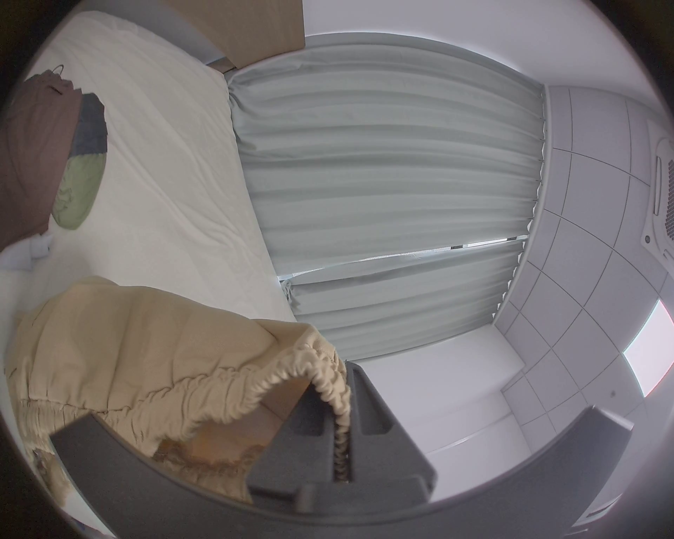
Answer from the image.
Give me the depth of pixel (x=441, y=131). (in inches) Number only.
35.0
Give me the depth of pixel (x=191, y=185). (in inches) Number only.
19.0
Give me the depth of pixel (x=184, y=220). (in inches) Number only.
17.9
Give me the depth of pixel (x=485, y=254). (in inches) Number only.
57.2
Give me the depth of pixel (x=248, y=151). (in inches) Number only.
34.8
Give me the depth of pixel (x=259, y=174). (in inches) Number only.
38.4
